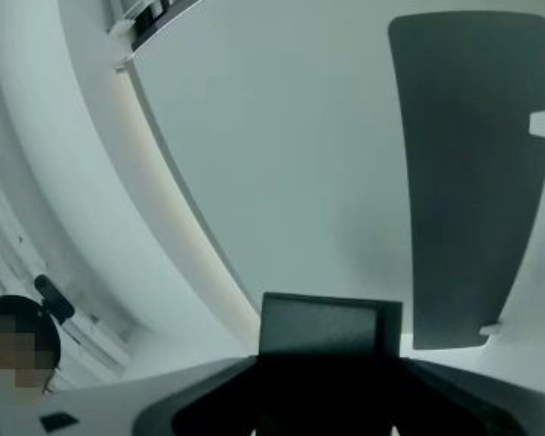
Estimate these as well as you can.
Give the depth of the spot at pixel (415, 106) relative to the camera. 25.6 centimetres
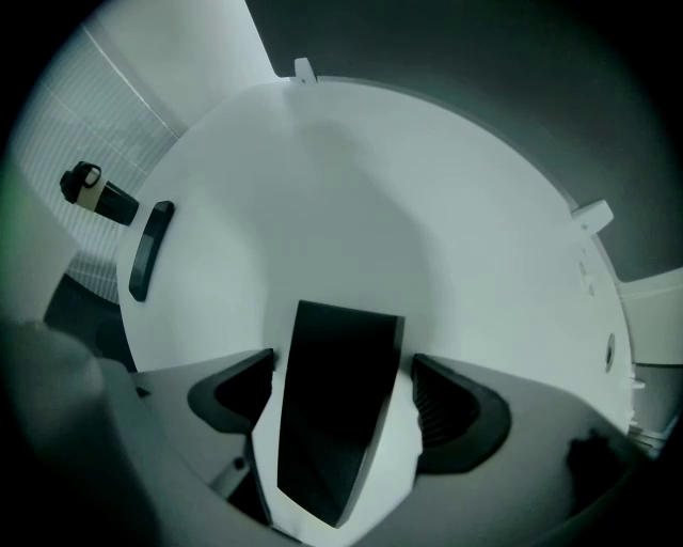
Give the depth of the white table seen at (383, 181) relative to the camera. 12.6 centimetres
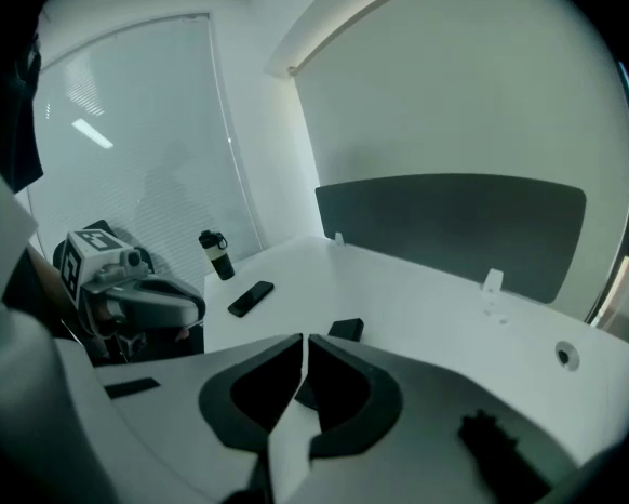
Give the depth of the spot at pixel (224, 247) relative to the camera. 58.7 centimetres
